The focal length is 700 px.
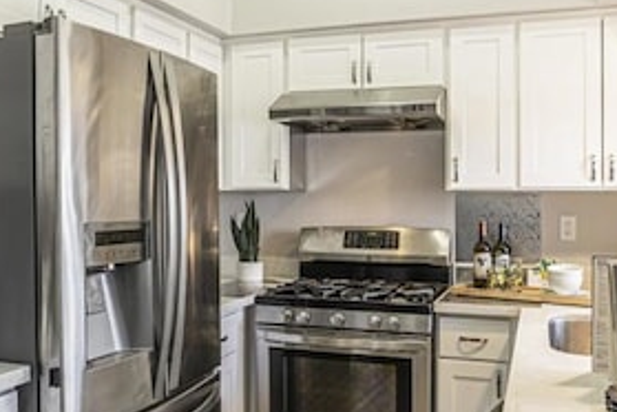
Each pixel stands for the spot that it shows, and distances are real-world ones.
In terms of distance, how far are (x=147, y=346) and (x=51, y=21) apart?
95cm

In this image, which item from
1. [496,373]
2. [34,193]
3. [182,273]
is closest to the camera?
[34,193]

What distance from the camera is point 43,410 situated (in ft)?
5.83

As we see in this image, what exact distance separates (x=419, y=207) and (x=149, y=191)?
71.5 inches

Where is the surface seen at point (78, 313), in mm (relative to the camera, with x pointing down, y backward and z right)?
(280, -1808, -598)

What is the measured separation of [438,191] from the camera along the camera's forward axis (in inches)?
140

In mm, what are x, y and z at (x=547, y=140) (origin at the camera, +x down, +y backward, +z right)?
(-283, -3130, 1046)

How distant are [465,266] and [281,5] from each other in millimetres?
1559

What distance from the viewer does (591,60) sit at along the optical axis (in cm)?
306

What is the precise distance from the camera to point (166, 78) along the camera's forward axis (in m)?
2.17

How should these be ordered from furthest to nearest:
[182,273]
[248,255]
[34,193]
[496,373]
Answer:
1. [248,255]
2. [496,373]
3. [182,273]
4. [34,193]

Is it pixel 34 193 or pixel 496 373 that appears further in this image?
pixel 496 373

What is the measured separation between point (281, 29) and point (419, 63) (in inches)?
26.9

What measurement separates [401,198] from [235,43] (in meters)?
1.15

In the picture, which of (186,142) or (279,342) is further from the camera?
(279,342)

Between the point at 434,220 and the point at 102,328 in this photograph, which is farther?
the point at 434,220

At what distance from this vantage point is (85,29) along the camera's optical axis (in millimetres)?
1844

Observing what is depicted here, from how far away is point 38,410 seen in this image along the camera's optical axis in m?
1.78

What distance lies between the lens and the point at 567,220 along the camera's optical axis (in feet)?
11.1

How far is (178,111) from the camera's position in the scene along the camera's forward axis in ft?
7.29

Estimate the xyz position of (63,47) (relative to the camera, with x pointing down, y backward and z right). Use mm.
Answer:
(-398, -1778, -621)

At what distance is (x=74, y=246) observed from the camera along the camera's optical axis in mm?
1789

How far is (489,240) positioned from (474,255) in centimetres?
12
